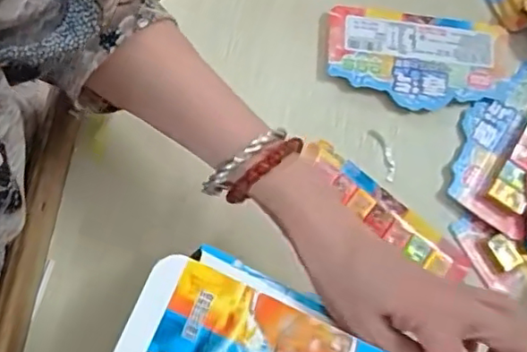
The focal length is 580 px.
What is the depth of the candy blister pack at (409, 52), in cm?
46.1
